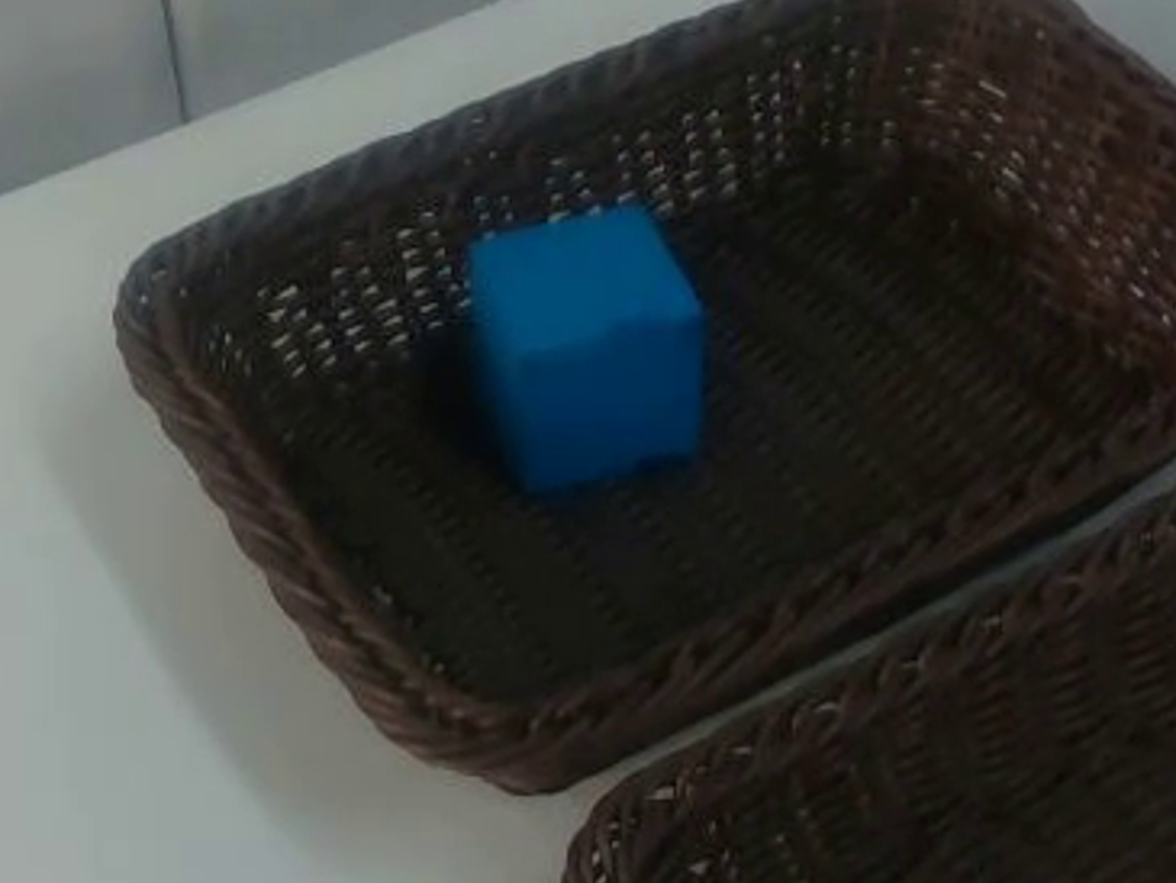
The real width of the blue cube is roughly 6 cm.
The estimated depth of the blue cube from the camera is 50 cm.
